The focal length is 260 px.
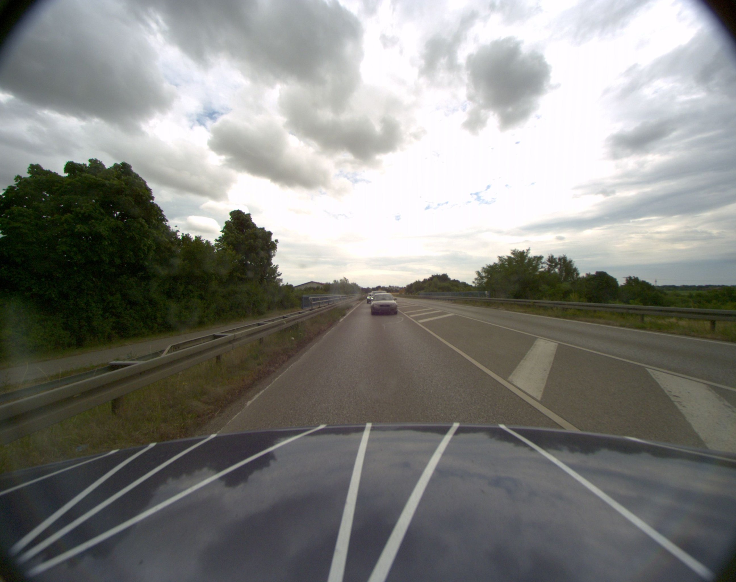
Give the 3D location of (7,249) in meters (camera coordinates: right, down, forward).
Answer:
(-11.99, -1.48, 8.57)

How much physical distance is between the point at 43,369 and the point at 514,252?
27.4m

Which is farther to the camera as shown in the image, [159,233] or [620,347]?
[159,233]

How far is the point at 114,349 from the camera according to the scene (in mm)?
9044

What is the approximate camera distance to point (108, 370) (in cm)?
660

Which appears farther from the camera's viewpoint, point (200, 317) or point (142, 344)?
point (200, 317)

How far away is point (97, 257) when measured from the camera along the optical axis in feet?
31.3

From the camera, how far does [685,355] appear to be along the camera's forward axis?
5.96 meters

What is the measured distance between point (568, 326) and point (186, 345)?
1476 centimetres

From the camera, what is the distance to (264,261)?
17710 mm

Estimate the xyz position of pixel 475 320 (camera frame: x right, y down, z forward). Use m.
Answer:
(5.52, 1.37, 13.48)

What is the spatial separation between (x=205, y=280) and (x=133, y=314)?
3757mm

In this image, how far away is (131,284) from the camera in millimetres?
11924

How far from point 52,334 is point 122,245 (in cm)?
367

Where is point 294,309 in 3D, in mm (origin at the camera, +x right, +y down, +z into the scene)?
(-6090, 1267, 20972)

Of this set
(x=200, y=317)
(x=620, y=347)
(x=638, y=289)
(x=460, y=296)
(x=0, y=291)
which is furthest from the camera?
(x=638, y=289)

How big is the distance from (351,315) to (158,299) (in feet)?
34.8

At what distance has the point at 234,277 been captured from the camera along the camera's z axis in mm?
16410

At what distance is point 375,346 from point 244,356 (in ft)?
11.8

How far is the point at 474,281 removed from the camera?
1085 inches

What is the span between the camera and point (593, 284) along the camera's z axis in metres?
66.2

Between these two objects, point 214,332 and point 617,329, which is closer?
point 617,329

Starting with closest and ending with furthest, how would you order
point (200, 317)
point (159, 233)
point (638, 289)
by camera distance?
point (159, 233) → point (200, 317) → point (638, 289)
